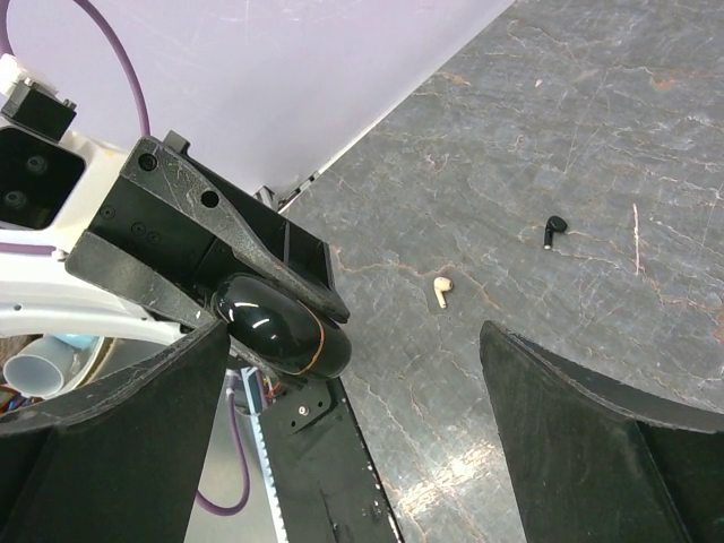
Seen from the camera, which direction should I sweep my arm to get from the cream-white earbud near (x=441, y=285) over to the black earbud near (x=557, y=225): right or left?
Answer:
Right.
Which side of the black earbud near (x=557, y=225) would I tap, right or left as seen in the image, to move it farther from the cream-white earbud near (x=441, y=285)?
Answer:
Left.
